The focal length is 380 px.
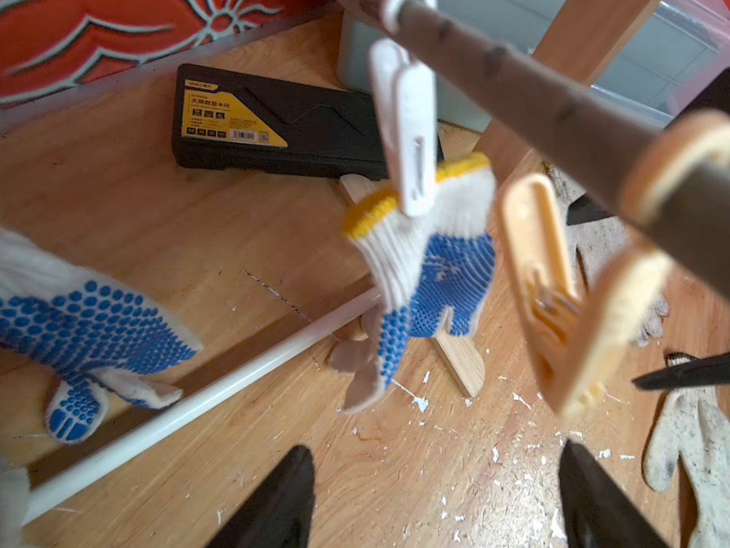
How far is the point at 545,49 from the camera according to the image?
0.148 meters

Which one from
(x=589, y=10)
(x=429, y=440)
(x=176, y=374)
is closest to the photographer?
(x=589, y=10)

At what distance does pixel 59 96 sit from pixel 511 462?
1.545 ft

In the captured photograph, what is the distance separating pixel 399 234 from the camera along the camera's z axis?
0.464ft

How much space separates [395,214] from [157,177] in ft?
0.884

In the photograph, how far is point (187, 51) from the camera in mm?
406

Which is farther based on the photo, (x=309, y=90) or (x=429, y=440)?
(x=309, y=90)

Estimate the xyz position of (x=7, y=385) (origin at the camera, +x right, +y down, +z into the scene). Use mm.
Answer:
(-204, 59, 268)

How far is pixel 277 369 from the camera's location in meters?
0.304

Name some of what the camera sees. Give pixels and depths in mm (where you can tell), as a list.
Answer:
- white clip (410, 124)
- grey hanger (560, 107)
- black case (285, 124): 356 mm
- empty orange clip (560, 295)

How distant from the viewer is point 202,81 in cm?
35.1

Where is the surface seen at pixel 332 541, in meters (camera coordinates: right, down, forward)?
(-0.018, 0.166, 0.272)

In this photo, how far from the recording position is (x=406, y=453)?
11.89 inches

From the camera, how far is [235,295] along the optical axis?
0.316 m

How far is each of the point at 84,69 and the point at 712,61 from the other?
0.609 meters

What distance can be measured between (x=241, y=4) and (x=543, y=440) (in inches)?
20.04

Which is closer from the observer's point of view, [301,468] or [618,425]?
[301,468]

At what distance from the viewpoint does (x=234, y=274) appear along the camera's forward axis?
0.322 metres
